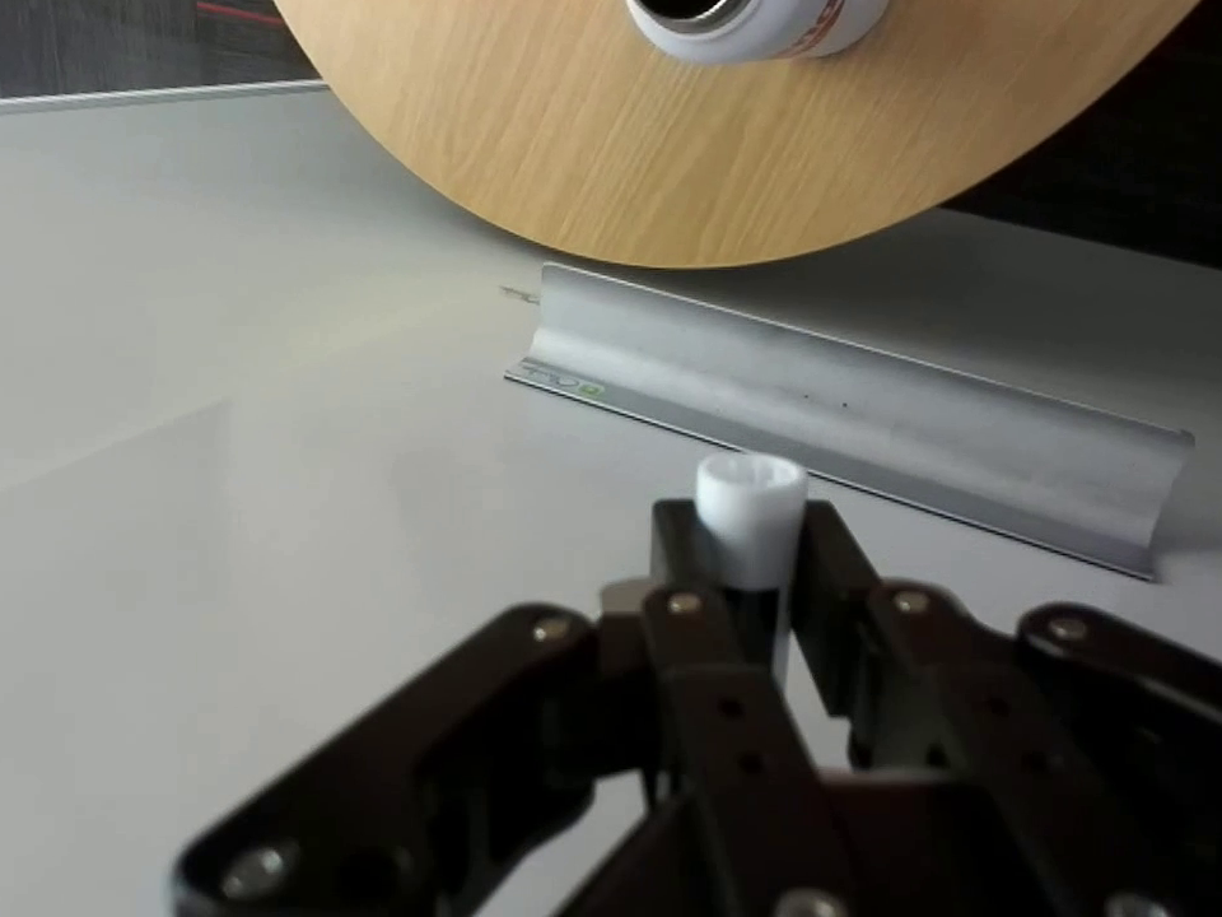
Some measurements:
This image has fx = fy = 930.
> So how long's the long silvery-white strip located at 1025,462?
around 305 millimetres
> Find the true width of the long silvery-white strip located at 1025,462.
around 63 millimetres
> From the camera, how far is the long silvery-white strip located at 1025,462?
around 421 millimetres
